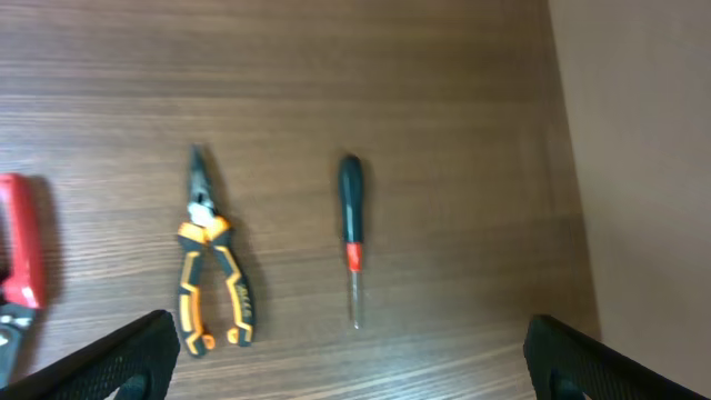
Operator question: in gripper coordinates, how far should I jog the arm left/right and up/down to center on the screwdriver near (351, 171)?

0.2 cm left and 3.7 cm down.

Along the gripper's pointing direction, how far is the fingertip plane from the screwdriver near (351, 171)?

22.0 cm.

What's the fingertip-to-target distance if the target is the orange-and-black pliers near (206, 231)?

21.3 cm.

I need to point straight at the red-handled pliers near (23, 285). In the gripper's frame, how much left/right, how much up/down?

23.0 cm left and 8.7 cm down.

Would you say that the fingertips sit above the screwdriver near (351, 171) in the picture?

No.

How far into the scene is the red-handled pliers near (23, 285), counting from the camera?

24.9 cm.

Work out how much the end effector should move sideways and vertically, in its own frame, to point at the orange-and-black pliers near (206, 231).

11.3 cm left and 6.7 cm down.

